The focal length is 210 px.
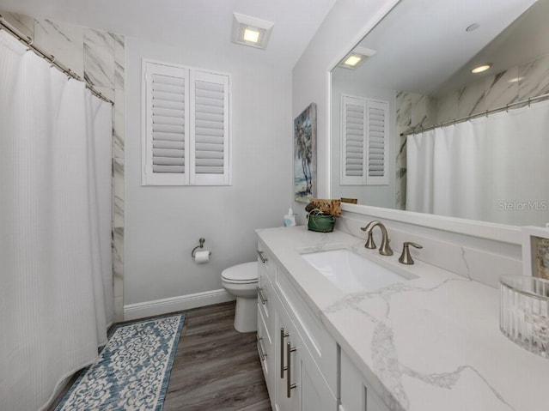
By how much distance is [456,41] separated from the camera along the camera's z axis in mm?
748

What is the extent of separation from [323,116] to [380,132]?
1.91ft

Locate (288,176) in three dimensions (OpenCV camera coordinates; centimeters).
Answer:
(15, -31, 220)

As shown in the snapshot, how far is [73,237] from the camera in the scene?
117 centimetres

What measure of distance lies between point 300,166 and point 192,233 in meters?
1.18

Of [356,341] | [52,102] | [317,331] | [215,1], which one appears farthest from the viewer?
[215,1]

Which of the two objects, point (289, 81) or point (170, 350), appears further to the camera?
point (289, 81)

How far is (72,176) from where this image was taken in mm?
1174

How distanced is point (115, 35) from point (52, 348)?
7.22 ft

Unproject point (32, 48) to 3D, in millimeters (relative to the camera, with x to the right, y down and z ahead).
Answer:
(-1138, -739, 978)

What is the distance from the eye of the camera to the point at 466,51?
72 centimetres

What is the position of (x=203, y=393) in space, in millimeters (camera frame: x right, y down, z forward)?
(-386, 1021, 1132)

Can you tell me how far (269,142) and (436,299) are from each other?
1874mm

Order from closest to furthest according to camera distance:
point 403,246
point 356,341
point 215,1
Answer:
1. point 356,341
2. point 403,246
3. point 215,1

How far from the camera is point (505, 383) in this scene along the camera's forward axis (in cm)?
31

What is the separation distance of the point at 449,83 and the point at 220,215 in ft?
5.87

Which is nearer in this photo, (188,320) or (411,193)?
(411,193)

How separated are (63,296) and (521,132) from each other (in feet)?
6.63

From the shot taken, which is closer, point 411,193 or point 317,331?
point 317,331

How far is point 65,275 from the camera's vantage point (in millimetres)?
1133

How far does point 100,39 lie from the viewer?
5.41 feet

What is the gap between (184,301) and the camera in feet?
6.27

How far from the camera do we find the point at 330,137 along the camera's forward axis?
147 centimetres
